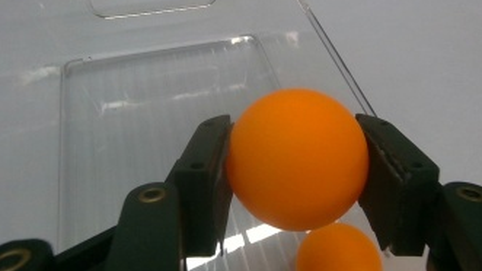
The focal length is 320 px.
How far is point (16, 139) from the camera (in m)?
0.195
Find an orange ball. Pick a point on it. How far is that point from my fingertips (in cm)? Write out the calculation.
Where the fingertips would meet: pixel (291, 139), depth ≈ 11.2 cm
Orange ball: pixel (297, 160), depth ≈ 6.6 cm
Forward = object depth - fingertip depth = 6.6 - 11.2 = -4.6 cm
Right of the fingertips ≈ -0.3 cm
Down from the fingertips ≈ 0.2 cm
Total distance = √(forward² + right² + down²) = √((-4.6)² + (-0.3)² + 0.2²) = 4.6 cm
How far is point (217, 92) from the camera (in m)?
0.230
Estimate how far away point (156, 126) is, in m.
0.210
